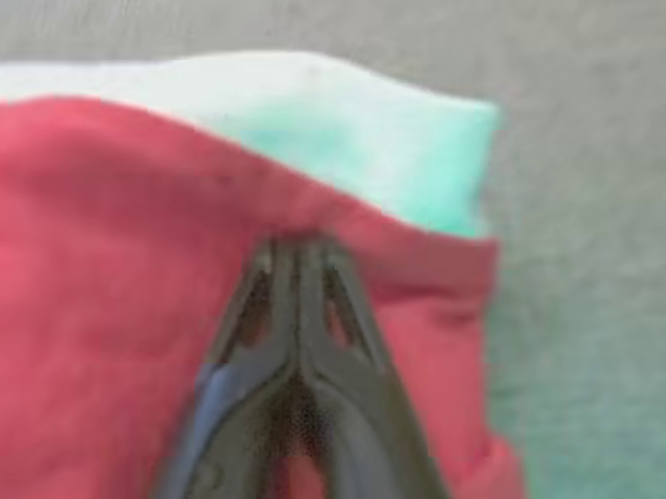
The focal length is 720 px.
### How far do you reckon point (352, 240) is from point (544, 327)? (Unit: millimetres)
About 36 mm apart.

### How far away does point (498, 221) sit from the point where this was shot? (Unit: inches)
About 5 in from the camera.

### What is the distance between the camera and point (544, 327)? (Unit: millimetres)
About 117 mm.

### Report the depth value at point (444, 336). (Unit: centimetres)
It's roughly 10 cm from the lens.

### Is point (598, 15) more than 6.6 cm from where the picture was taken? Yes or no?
Yes.

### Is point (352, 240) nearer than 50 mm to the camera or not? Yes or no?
No.

